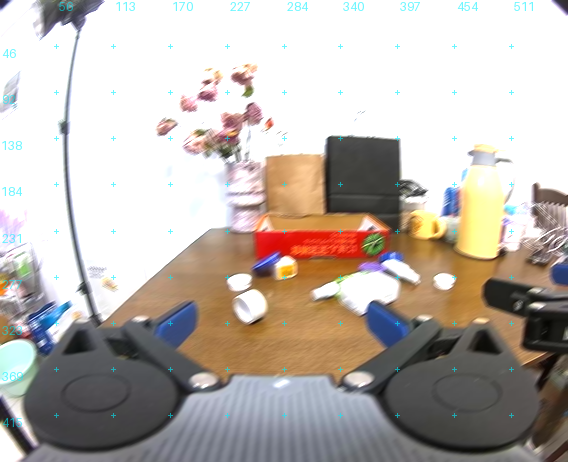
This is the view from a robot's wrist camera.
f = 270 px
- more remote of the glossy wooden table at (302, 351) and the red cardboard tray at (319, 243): the red cardboard tray
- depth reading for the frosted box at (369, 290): 38 centimetres
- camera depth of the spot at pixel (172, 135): 94 centimetres
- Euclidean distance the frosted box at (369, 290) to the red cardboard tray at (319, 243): 25 centimetres
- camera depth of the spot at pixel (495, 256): 57 centimetres
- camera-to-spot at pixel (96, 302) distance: 116 centimetres
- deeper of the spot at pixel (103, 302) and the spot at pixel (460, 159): the spot at pixel (103, 302)
